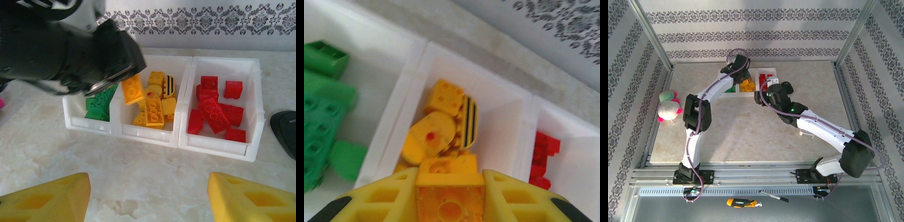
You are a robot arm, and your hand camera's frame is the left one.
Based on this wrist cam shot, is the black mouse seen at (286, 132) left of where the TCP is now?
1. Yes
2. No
2.

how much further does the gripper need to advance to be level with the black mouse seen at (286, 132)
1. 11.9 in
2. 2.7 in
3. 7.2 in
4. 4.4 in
3.

